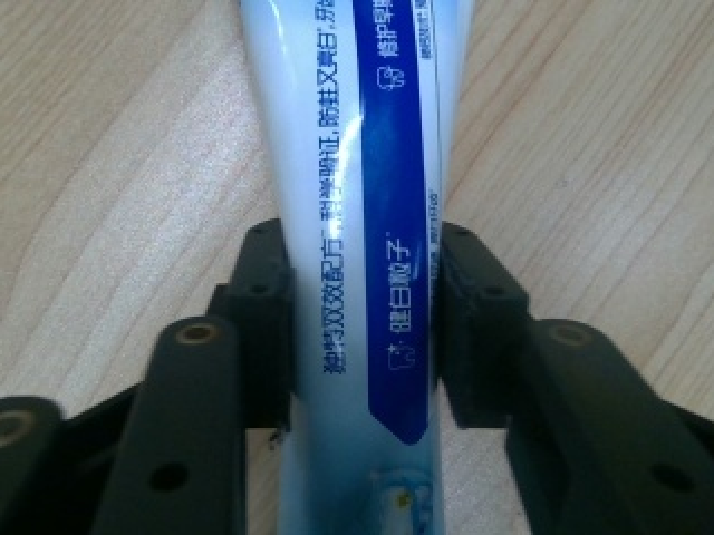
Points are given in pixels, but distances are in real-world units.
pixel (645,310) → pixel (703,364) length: 2.2 cm.
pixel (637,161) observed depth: 12.8 cm.
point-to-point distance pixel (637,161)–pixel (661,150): 0.7 cm.
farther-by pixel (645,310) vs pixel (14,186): 2.5 cm.
